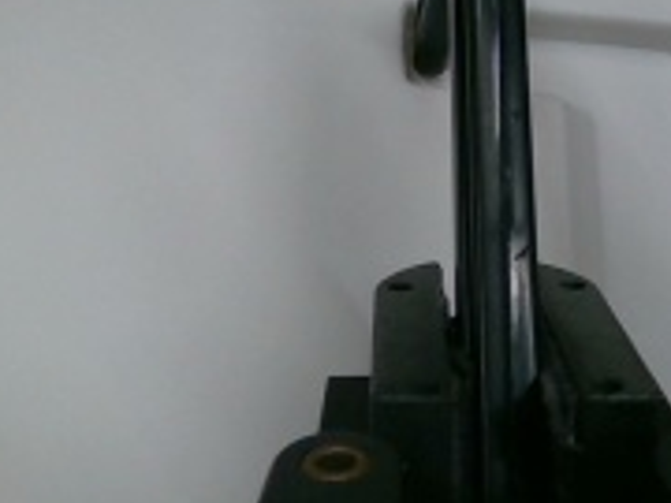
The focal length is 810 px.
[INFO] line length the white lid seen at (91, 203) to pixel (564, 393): 11 centimetres
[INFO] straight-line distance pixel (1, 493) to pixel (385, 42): 11 centimetres
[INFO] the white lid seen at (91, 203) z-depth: 16 centimetres
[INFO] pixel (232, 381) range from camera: 15 centimetres
